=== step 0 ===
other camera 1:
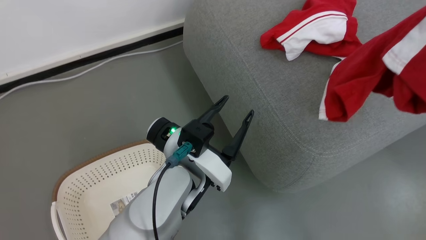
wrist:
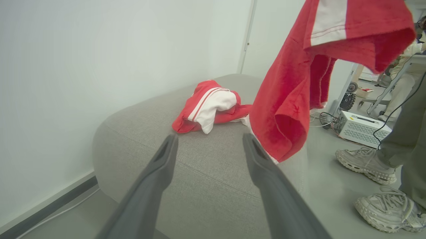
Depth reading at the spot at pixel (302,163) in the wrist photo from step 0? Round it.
Looks like 37 cm.
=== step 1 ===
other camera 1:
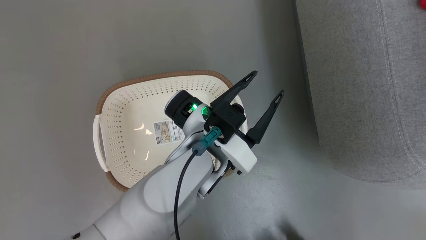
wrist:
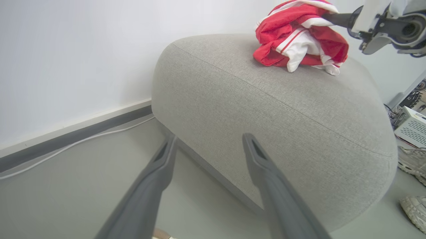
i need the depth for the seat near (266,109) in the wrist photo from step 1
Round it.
I'd estimate 28 cm.
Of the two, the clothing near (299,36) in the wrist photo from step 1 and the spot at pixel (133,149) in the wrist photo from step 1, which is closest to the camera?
The clothing near (299,36) in the wrist photo from step 1 is nearer.
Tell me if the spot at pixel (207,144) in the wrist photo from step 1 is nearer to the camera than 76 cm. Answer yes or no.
yes
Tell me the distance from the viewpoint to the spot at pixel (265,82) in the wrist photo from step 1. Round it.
About 30 cm from the camera.
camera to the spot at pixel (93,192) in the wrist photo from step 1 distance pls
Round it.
I'd say 39 cm.
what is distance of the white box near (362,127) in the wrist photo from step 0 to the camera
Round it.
I'd estimate 107 cm.
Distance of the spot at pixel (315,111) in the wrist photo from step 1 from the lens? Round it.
Somewhere near 26 cm.
